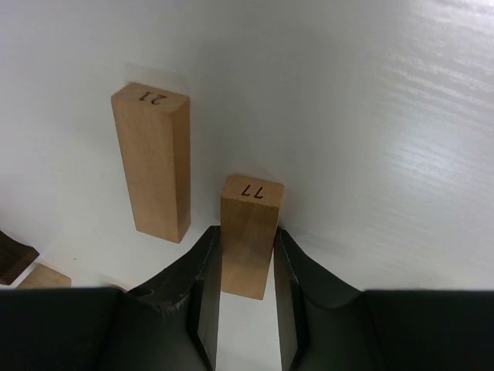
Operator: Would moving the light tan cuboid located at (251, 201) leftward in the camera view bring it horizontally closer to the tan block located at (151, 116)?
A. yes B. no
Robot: A
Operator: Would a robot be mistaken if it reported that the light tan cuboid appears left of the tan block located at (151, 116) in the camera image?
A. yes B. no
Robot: A
